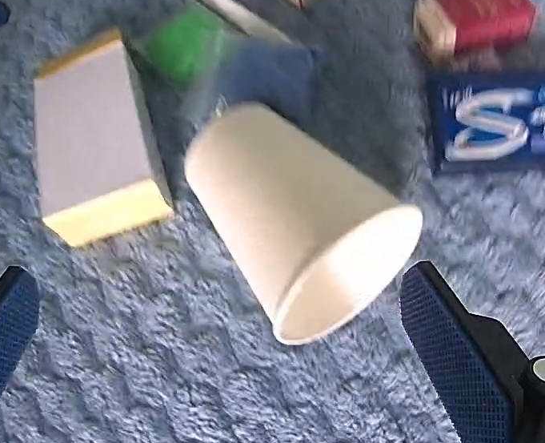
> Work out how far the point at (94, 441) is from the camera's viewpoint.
Its depth is about 21.0 cm.
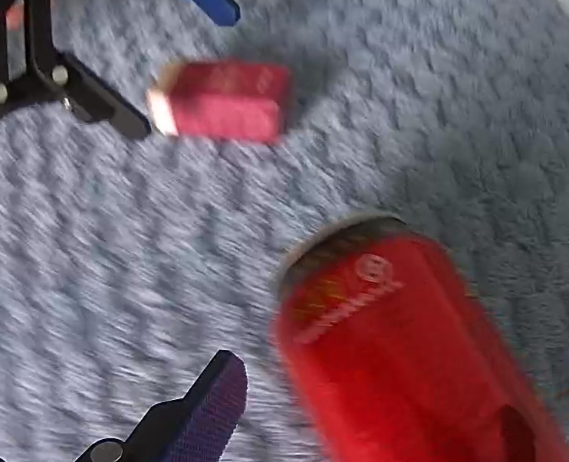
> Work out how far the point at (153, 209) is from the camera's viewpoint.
Its depth is about 22.2 cm.
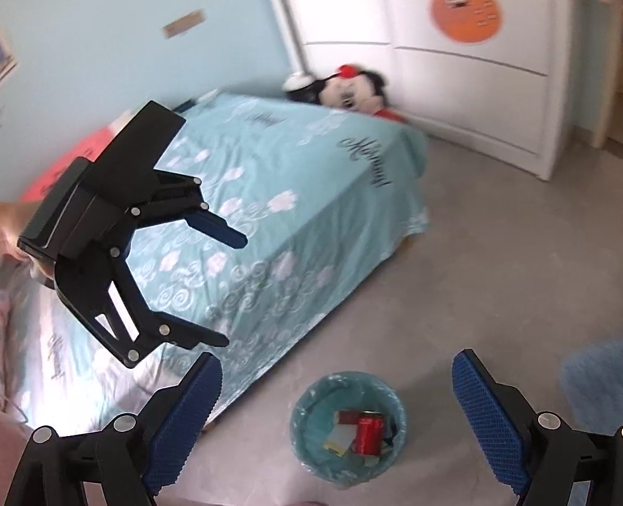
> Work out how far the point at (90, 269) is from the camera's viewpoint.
Its depth is about 16.4 cm.
